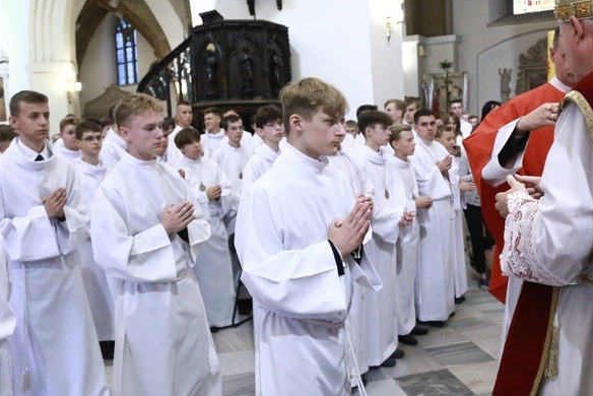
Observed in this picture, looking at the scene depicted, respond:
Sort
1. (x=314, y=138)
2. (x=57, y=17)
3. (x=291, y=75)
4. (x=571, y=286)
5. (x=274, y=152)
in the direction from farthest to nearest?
1. (x=57, y=17)
2. (x=291, y=75)
3. (x=274, y=152)
4. (x=314, y=138)
5. (x=571, y=286)

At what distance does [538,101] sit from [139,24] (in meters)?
19.7

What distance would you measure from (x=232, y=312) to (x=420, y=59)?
12663 millimetres

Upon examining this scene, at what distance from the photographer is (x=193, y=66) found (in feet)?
28.5

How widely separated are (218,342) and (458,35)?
14220 mm

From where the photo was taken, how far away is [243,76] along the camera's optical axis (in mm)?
8306

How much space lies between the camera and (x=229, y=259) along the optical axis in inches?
228

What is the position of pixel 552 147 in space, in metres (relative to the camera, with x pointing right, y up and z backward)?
(0.78, 0.15, -1.68)

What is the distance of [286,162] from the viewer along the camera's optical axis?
234 cm

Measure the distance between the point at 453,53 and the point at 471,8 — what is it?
1.48 m

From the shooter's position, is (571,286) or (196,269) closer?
(571,286)

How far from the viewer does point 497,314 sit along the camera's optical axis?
5479 millimetres

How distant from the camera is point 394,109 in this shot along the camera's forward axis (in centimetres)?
639

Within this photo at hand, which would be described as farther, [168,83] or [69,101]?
[69,101]

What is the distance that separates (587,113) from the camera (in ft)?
5.17

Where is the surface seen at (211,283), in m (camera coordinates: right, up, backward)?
(-0.85, -0.86, -5.65)

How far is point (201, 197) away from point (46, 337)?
2.22m

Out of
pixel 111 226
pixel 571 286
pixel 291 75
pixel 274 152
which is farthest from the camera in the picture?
pixel 291 75

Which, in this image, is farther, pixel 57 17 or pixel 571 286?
pixel 57 17

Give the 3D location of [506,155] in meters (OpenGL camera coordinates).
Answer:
(0.90, 0.18, -2.39)

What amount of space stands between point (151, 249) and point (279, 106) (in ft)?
17.8

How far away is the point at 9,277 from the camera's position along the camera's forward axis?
258 centimetres

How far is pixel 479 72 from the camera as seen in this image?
16.7 m
